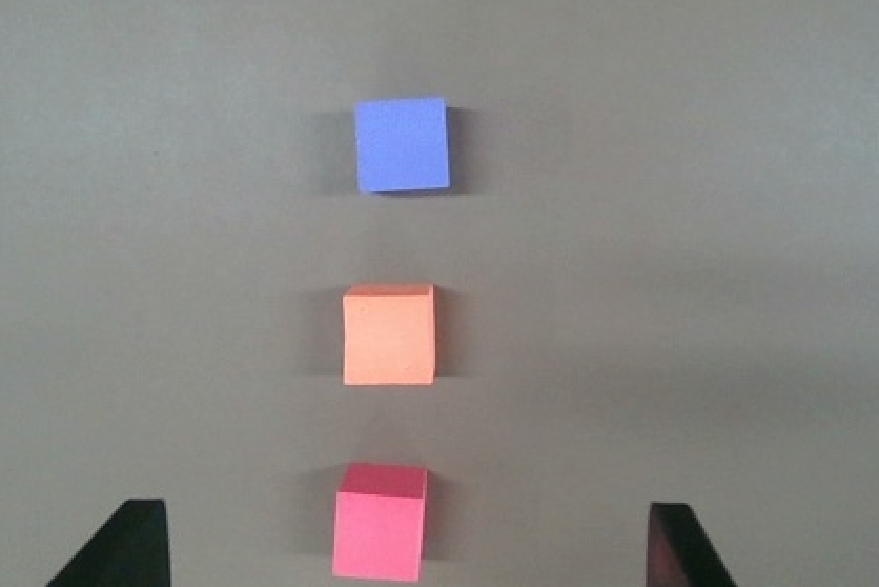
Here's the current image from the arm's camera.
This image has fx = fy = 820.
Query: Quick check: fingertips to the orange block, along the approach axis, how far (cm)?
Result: 38.5 centimetres
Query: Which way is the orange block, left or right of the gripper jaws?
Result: left
